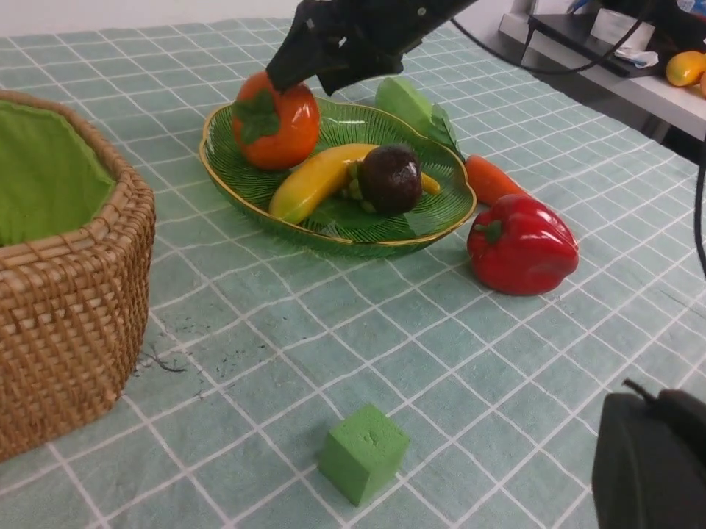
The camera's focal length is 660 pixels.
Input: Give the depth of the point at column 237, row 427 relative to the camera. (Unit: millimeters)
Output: I'd estimate 413 millimeters.
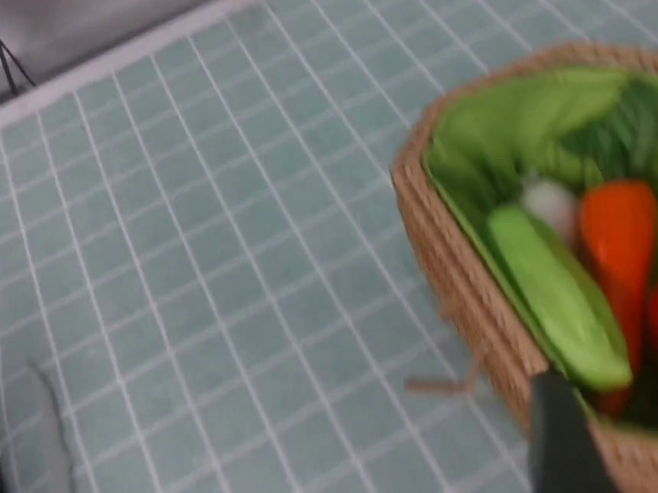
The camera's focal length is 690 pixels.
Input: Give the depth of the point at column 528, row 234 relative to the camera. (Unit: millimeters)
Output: I'd estimate 343 millimeters.
